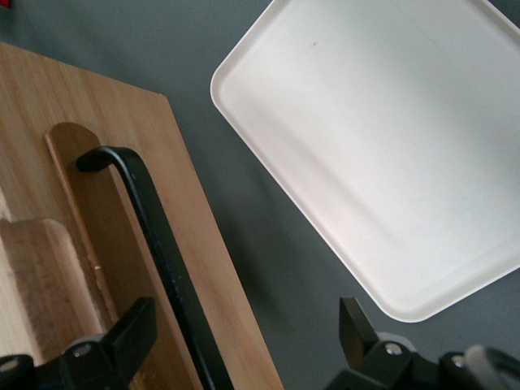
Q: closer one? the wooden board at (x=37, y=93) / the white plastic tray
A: wooden board
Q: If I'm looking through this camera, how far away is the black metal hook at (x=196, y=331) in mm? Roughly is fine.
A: 135
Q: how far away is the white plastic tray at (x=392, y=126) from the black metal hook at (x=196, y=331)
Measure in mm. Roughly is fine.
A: 295
